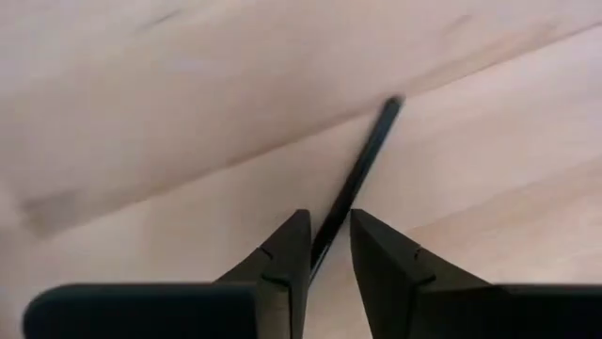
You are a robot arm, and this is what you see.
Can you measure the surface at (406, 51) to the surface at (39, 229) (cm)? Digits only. 13.6
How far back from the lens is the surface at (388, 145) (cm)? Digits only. 10.6
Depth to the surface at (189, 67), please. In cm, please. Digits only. 9.5
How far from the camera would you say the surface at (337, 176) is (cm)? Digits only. 10.6
